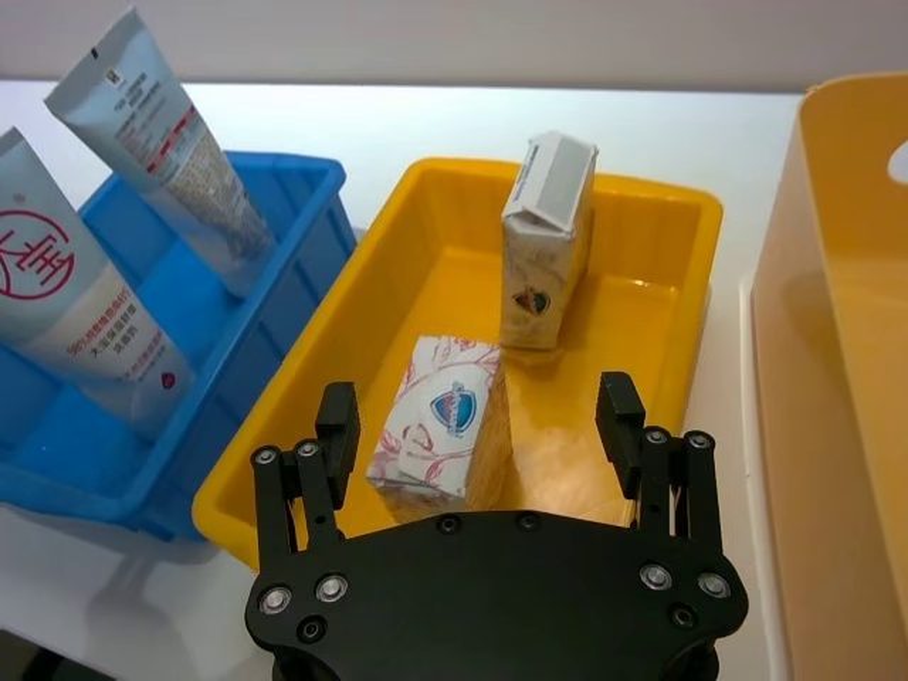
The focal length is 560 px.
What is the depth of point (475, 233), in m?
0.370
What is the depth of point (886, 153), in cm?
27.6
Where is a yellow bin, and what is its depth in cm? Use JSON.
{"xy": [423, 273], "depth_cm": 37.2}
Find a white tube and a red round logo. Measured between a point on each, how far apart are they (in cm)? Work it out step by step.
White tube: pixel (71, 315), depth ≈ 24.9 cm
Red round logo: pixel (36, 258), depth ≈ 23.2 cm
Gap across the image ≈ 2.4 cm
Depth gap = 24.9 − 23.2 = 1.7 cm
Straight-line distance = √(gap across the image² + depth gap²) = √(2.4² + 1.7²) = 2.9 cm
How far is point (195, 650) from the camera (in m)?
0.268
